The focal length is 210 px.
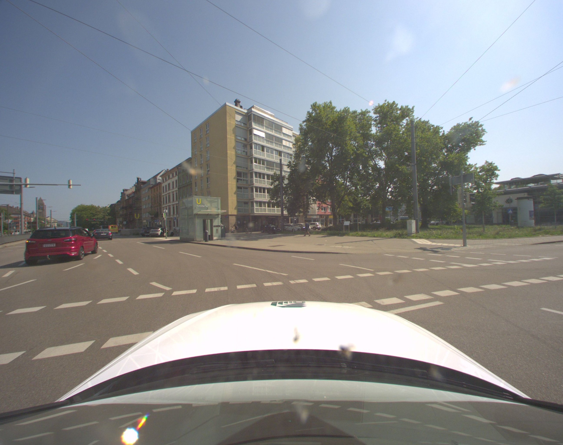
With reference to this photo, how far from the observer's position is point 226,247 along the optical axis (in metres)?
14.4

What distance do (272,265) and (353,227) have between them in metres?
28.1

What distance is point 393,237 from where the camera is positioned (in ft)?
57.6

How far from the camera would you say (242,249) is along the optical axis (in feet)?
41.7

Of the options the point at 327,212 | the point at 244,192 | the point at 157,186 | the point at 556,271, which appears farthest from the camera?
the point at 157,186

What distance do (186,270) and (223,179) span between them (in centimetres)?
3343

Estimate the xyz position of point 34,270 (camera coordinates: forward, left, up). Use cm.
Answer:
(764, 910, -176)

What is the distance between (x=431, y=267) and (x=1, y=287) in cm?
1205

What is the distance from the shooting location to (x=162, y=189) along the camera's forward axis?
6357cm

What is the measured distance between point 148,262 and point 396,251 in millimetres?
11599

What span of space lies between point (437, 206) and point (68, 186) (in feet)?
149

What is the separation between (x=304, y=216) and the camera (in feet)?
170

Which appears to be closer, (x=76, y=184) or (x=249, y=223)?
(x=76, y=184)

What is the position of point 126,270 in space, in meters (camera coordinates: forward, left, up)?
(7.16, 5.39, -1.65)

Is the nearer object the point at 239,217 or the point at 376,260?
the point at 376,260

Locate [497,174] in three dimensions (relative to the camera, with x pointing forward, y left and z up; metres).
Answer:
(30.37, -30.55, 6.68)

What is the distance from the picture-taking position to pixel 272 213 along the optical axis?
42036 mm

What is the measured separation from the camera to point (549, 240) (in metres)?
13.8

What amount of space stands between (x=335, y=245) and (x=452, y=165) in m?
29.3

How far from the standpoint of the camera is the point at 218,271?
21.8ft

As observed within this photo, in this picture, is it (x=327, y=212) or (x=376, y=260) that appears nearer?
(x=376, y=260)

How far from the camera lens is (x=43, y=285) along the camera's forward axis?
18.1ft

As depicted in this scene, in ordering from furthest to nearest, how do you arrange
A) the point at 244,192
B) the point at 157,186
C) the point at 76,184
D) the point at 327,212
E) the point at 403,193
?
the point at 157,186 → the point at 327,212 → the point at 244,192 → the point at 403,193 → the point at 76,184
